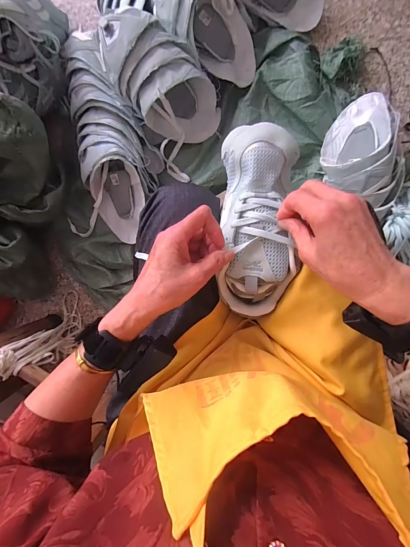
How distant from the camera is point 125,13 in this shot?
0.537m

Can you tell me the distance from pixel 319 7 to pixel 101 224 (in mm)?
781

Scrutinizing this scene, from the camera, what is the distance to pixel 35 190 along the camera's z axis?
722 mm

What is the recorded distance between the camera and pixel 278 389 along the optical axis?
0.221 m

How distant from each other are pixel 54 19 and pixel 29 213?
17.59 inches

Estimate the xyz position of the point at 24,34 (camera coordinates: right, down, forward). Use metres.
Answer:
(-0.369, -0.488, 0.571)

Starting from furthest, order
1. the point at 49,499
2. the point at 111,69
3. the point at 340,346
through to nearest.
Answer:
the point at 111,69, the point at 340,346, the point at 49,499

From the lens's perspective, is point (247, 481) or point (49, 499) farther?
point (49, 499)

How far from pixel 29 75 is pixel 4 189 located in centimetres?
27.0

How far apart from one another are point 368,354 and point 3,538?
0.395 m

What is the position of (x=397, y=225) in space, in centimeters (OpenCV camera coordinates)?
(41.7, -10.3, 58.9)

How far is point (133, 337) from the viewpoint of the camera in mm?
280

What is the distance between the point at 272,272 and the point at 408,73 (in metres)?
0.763

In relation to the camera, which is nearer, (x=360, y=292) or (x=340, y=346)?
(x=360, y=292)

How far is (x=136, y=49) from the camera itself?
1.785ft

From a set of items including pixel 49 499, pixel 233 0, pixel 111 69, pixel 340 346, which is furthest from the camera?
pixel 233 0

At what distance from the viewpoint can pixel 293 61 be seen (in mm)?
667

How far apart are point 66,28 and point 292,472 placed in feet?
3.184

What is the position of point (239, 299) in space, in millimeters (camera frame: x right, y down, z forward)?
(48, 36, 380)

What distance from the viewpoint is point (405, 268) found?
251 millimetres

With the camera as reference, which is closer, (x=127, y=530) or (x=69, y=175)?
(x=127, y=530)

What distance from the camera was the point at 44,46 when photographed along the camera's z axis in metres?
0.614

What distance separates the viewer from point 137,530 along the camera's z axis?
0.626 feet
